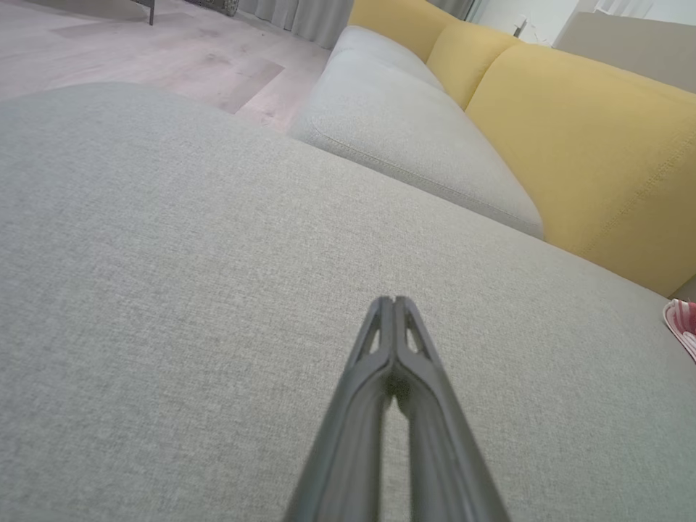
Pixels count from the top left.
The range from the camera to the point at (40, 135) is 29.1cm.
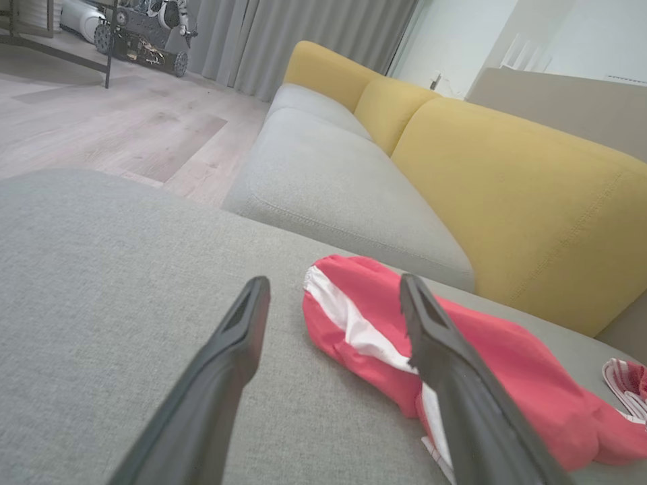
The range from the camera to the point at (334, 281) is 28.1cm.
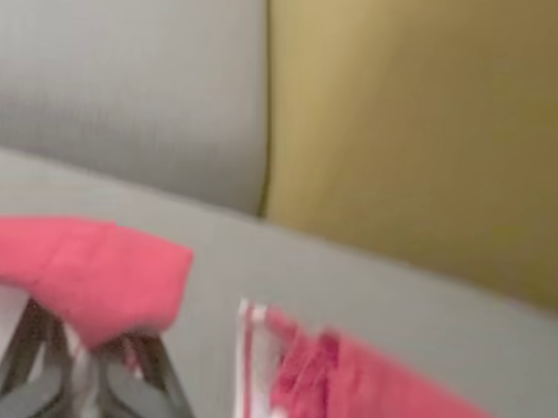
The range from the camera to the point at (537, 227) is 60.1cm.
